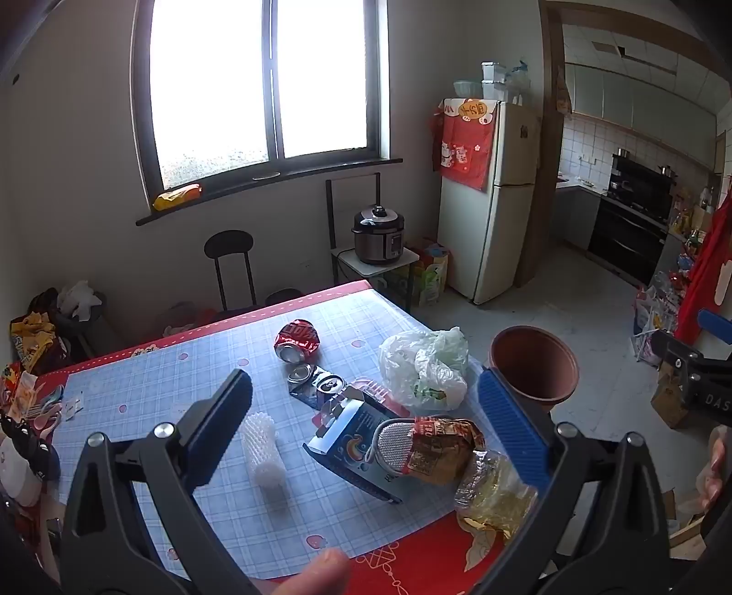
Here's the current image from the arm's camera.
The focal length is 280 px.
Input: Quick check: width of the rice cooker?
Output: 25.6 centimeters
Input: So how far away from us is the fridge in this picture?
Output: 161.8 centimeters
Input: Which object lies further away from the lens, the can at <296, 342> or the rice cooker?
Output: the rice cooker
